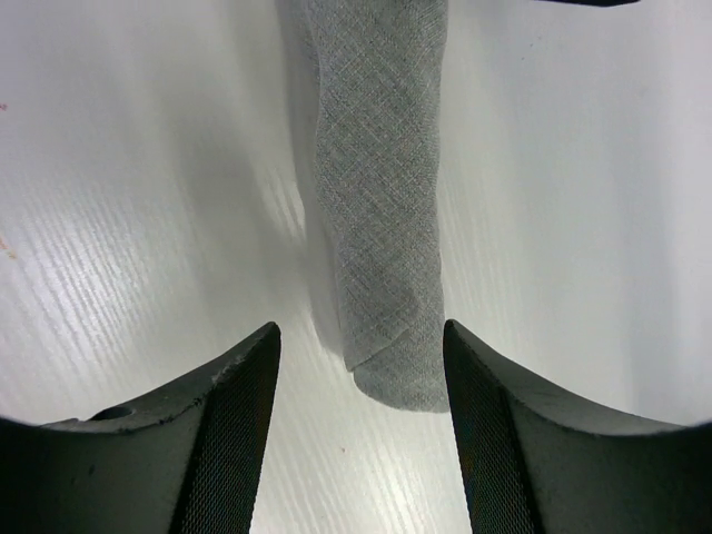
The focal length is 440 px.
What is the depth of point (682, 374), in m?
0.30
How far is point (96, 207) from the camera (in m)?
0.15
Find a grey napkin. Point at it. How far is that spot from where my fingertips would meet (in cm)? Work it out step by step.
Where the fingertips would meet: pixel (357, 323), depth ≈ 14.9 cm
Grey napkin: pixel (384, 223), depth ≈ 16.1 cm
Forward = object depth - fingertip depth = 16.1 - 14.9 = 1.2 cm
Right of the fingertips ≈ 1.0 cm
Down from the fingertips ≈ -3.5 cm
Distance = sqrt(forward^2 + right^2 + down^2) = sqrt(1.2^2 + 1.0^2 + (-3.5)^2) = 3.8 cm
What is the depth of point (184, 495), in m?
0.07
